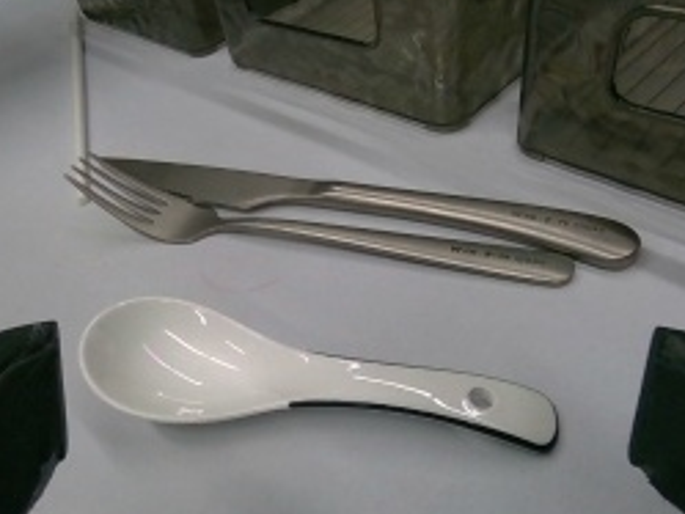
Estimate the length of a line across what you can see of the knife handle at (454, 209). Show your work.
Actual span ≈ 11.1 cm
Endpoints: (321, 181), (636, 249)
Span in pixels = sqrt((636 - 321)^2 + (249 - 181)^2) = 322 px
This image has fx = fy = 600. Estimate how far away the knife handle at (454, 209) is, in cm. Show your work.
Depth = focal length * actual span / span in pixels = 600 * 11.1 / 322 = 20.7 cm
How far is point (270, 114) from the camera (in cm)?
28.7
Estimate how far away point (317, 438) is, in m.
0.166
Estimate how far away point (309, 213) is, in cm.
23.3
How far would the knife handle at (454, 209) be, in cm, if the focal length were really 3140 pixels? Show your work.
Depth = focal length * actual span / span in pixels = 3140 * 11.1 / 322 = 108.2 cm
